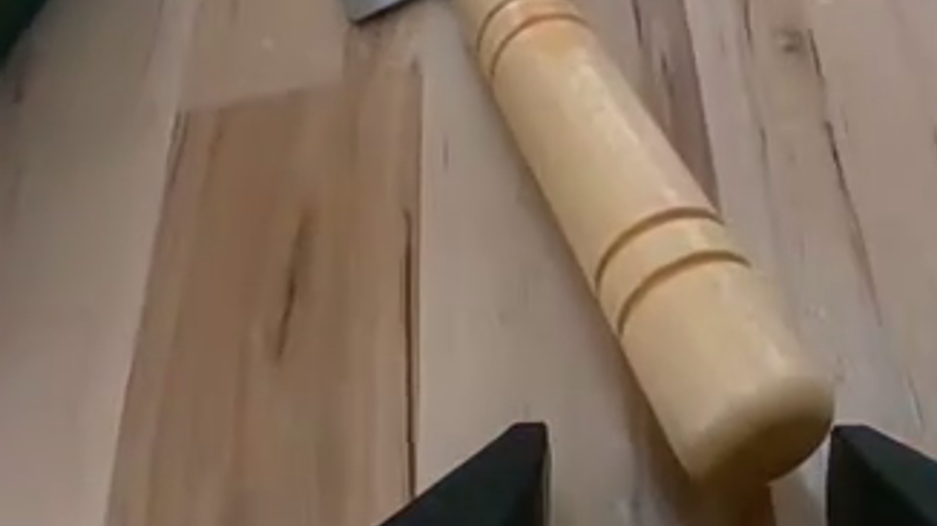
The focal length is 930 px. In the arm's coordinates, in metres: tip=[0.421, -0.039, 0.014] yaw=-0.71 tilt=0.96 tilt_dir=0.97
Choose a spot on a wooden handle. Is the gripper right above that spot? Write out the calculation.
Wooden handle: at (737, 392)
Going straight down, the gripper lands at: (693, 487)
Gap right in the picture ≈ 0.007 m
Gap up in the picture ≈ 0.003 m
Picture right, in the arm's axes = (cos(yaw), sin(yaw)) = (cos(-0.71), sin(-0.71)) = (0.758, -0.652)
Picture up, in the arm's axes = (-sin(yaw), cos(yaw)) = (0.652, 0.758)
Move = gap right × picture right + gap up × picture up = 0.007 × (0.758, -0.652) + 0.003 × (0.652, 0.758) = (0.007, -0.002) m
Target = tip + move = (0.421, -0.039) + (0.007, -0.002) = (0.428, -0.041) m
Distance to move = √(0.007² + (-0.002)²) = 0.007 m
Lined up (within 0.02 m)? 0.007 < 0.02, so yes
